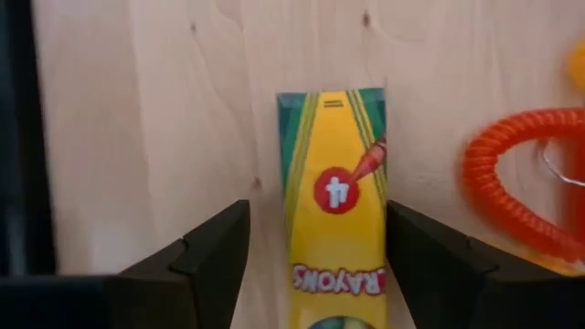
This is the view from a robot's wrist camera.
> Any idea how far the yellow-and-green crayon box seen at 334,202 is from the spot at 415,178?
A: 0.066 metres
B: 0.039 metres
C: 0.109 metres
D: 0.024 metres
B
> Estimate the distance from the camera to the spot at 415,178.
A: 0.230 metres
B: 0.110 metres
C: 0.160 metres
B
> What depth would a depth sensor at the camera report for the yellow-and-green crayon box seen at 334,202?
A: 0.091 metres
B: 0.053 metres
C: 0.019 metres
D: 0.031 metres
A
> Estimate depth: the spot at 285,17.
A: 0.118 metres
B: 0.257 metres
A
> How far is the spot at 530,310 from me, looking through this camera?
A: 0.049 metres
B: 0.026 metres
A
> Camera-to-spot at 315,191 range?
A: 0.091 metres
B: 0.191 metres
A
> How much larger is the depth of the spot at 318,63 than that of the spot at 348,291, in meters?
0.025 metres
